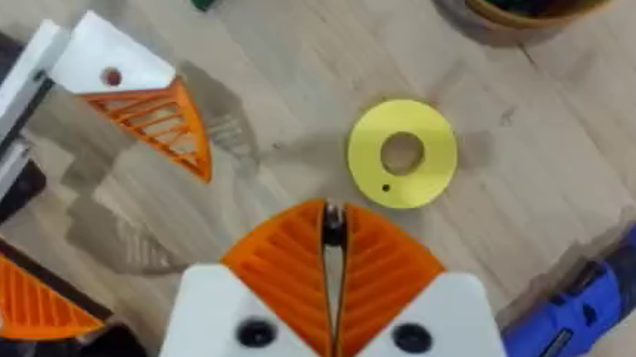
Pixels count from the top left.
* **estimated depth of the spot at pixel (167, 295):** 46.1 cm
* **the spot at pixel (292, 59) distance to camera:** 44.0 cm
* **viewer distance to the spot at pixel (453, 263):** 46.1 cm
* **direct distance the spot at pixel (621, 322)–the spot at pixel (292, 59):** 36.4 cm
